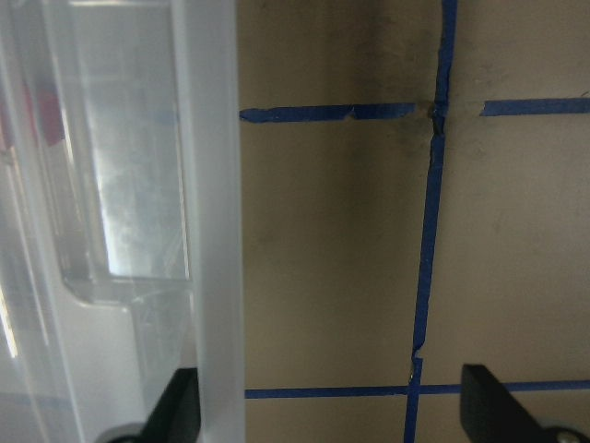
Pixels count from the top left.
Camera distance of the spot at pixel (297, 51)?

~270 mm

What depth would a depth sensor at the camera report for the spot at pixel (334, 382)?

~365 mm

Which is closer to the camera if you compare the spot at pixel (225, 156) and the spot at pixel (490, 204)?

the spot at pixel (225, 156)

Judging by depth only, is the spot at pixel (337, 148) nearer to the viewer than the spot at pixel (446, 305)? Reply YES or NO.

YES

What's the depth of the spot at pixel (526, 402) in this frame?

~373 mm

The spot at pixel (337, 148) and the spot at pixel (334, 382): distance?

~202 mm

